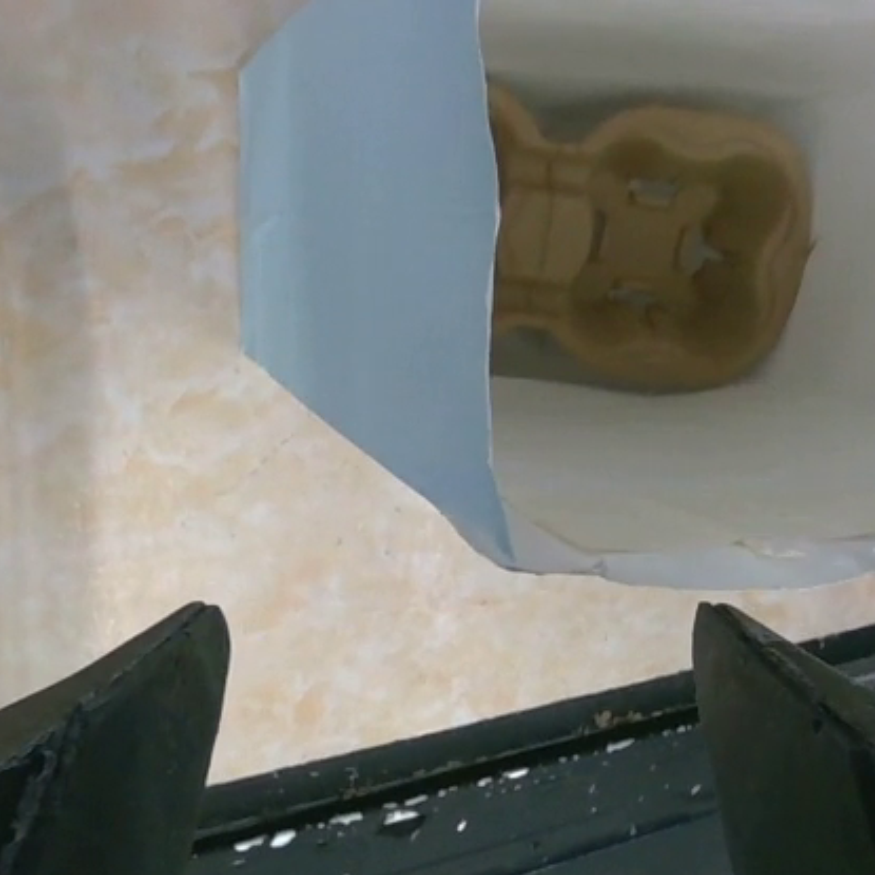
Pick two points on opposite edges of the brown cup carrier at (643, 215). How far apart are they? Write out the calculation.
Real size ≈ 10.9 cm
Edge pixels: (621, 386), (658, 104)
Apparent size = √((658 − 621)² + (386 − 104)²) = 284 px
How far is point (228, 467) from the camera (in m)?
0.391
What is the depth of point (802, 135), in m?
0.365
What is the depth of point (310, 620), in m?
0.423
